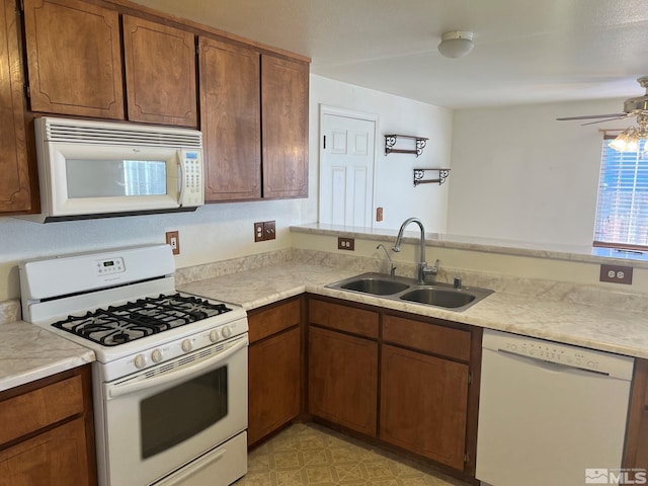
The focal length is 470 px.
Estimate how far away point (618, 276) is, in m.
2.19
